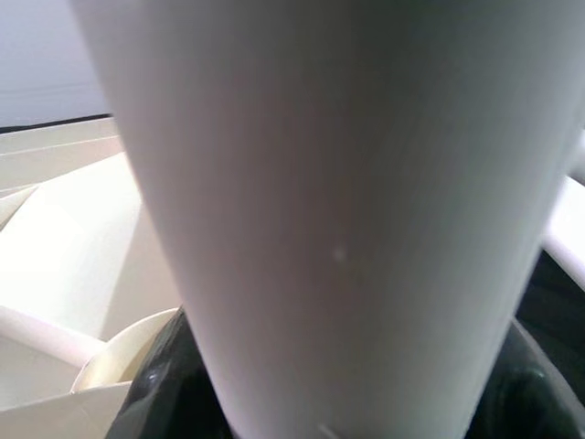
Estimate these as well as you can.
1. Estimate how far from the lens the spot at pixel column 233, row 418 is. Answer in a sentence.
The spot at pixel column 233, row 418 appears at a camera distance of 6.5 centimetres.
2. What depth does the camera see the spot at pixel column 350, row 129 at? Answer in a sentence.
The depth of the spot at pixel column 350, row 129 is 4.2 centimetres.
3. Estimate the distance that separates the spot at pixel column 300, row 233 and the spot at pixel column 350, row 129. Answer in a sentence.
The segment joining the spot at pixel column 300, row 233 and the spot at pixel column 350, row 129 has a length of 1.5 centimetres.
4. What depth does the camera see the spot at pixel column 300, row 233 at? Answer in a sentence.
Relative to the camera, the spot at pixel column 300, row 233 sits at a depth of 4.8 centimetres.
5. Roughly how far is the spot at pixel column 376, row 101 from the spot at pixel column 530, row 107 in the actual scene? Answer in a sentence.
From the spot at pixel column 376, row 101 to the spot at pixel column 530, row 107 it is 2.3 centimetres.
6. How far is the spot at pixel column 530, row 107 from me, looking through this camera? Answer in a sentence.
The depth of the spot at pixel column 530, row 107 is 4.8 centimetres.
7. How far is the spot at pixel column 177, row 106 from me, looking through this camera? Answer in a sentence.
Relative to the camera, the spot at pixel column 177, row 106 sits at a depth of 4.6 centimetres.
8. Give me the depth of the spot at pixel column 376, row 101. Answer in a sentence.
Along the camera's viewing axis, the spot at pixel column 376, row 101 is 4.1 centimetres out.
